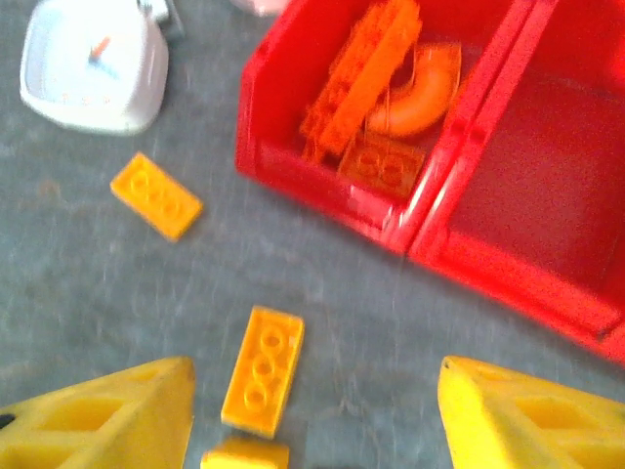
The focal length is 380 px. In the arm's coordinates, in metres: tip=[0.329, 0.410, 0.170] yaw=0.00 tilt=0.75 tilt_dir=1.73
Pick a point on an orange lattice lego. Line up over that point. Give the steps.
Orange lattice lego: pixel (376, 48)
Going straight down, the gripper lands at: (352, 356)
Gap right in the picture ~ 0.023 m
Gap up in the picture ~ 0.182 m
Picture right, in the arm's axes = (cos(yaw), sin(yaw)) = (cos(0.00), sin(0.00)) = (1.000, 0.000)
Picture up, in the arm's axes = (-sin(yaw), cos(yaw)) = (0.000, 1.000)
Move = gap right * picture right + gap up * picture up = 0.023 * (1.000, 0.000) + 0.182 * (0.000, 1.000) = (0.023, 0.182) m
Goal = tip + move = (0.329, 0.410) + (0.023, 0.182) = (0.352, 0.592) m
Length of the move = sqrt(0.023**2 + 0.182**2) = 0.183 m
Lined up already (within 0.02 m)? 0.183 >= 0.02, so no
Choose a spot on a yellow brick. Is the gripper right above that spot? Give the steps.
Yellow brick: pixel (266, 365)
Going straight down, the gripper lands at: (352, 356)
Gap right in the picture ~ -0.049 m
Gap up in the picture ~ -0.005 m
Picture right, in the arm's axes = (cos(yaw), sin(yaw)) = (cos(0.00), sin(0.00)) = (1.000, 0.000)
Picture up, in the arm's axes = (-sin(yaw), cos(yaw)) = (0.000, 1.000)
Move = gap right * picture right + gap up * picture up = -0.049 * (1.000, 0.000) + (-0.005) * (0.000, 1.000) = (-0.049, -0.005) m
Goal = tip + move = (0.329, 0.410) + (-0.049, -0.005) = (0.280, 0.405) m
Length of the move = sqrt((-0.049)**2 + (-0.005)**2) = 0.049 m
Lined up (within 0.02 m)? 0.049 >= 0.02, so no
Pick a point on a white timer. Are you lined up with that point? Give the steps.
White timer: pixel (94, 56)
Going straight down, the gripper lands at: (352, 356)
Gap right in the picture ~ -0.179 m
Gap up in the picture ~ 0.208 m
Picture right, in the arm's axes = (cos(yaw), sin(yaw)) = (cos(0.00), sin(0.00)) = (1.000, 0.000)
Picture up, in the arm's axes = (-sin(yaw), cos(yaw)) = (0.000, 1.000)
Move = gap right * picture right + gap up * picture up = -0.179 * (1.000, 0.000) + 0.208 * (0.000, 1.000) = (-0.179, 0.208) m
Goal = tip + move = (0.329, 0.410) + (-0.179, 0.208) = (0.150, 0.618) m
Length of the move = sqrt((-0.179)**2 + 0.208**2) = 0.274 m
Lined up (within 0.02 m)? 0.274 >= 0.02, so no
